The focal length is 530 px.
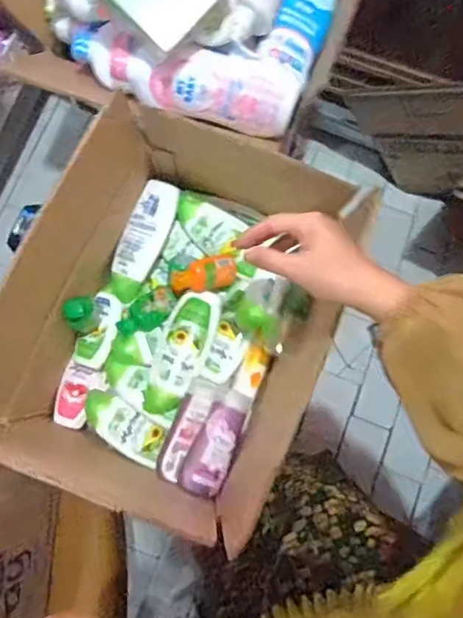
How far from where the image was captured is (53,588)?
79.8 cm

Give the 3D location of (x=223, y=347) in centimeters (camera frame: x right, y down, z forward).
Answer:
(-1.1, 4.9, 72.4)

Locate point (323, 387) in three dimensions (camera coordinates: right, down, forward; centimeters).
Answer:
(21.6, 18.0, 128.8)

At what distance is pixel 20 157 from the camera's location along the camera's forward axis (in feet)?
4.256

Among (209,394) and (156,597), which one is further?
(156,597)

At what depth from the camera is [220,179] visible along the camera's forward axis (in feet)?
2.216

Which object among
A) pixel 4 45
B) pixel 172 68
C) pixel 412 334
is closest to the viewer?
pixel 412 334

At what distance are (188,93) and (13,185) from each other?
34.48 inches

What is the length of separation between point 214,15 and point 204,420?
19.09 inches

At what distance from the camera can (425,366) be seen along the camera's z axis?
38.8 centimetres

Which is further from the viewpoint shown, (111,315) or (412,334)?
(111,315)

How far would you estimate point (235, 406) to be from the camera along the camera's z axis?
0.695 meters

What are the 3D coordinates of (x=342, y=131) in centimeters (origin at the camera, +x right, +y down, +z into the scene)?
(25.7, -41.3, 119.0)

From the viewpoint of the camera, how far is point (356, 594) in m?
0.552

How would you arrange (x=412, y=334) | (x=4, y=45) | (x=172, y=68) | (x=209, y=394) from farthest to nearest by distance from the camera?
(x=4, y=45)
(x=209, y=394)
(x=172, y=68)
(x=412, y=334)

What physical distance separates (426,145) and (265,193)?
0.698 m

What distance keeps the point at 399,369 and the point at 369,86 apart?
870 mm

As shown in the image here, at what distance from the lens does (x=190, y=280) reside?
71.0cm

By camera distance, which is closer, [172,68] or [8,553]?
[172,68]

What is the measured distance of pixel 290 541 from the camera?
71.5 centimetres

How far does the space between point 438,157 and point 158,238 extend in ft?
2.501

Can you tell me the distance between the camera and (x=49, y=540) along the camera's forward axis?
0.795m

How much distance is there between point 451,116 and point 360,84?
0.200m
